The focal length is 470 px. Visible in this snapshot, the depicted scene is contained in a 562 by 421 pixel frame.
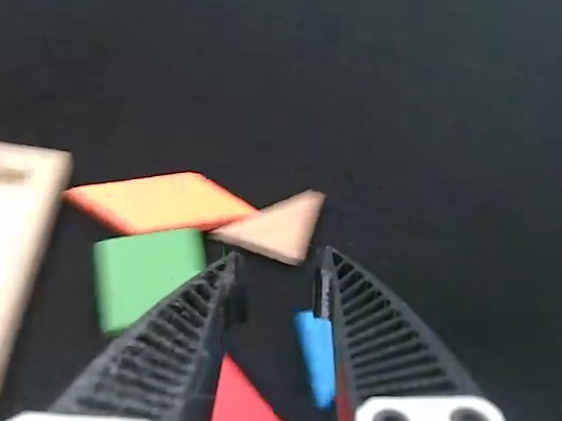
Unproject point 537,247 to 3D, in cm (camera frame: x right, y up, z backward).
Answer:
(11.9, -1.7, -21.4)

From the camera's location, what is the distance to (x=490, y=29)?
0.294 metres

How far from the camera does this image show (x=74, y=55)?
232mm

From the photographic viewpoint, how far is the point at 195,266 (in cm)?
17.9

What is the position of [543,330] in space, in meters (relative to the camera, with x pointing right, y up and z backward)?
(0.110, -0.051, -0.193)

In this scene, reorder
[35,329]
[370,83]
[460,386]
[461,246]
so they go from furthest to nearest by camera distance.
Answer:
[370,83], [461,246], [35,329], [460,386]

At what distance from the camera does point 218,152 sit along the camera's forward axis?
0.707ft

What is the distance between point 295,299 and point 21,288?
100mm

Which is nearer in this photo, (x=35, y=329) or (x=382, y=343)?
(x=382, y=343)

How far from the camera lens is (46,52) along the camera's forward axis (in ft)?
0.754

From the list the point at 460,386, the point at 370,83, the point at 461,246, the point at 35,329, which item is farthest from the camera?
the point at 370,83

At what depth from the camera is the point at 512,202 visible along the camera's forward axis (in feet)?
0.739

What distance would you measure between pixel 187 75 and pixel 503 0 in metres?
0.224

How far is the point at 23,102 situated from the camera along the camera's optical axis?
8.44 inches

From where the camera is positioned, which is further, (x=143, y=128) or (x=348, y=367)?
(x=143, y=128)

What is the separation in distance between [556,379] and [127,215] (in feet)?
0.599

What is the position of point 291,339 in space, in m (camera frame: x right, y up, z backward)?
(0.004, -0.049, -0.178)

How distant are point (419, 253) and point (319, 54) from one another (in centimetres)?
12.4

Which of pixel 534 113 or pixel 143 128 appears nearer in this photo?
pixel 143 128

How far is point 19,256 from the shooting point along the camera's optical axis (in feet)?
0.582

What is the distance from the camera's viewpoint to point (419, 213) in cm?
21.4

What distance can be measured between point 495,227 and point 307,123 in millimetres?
103
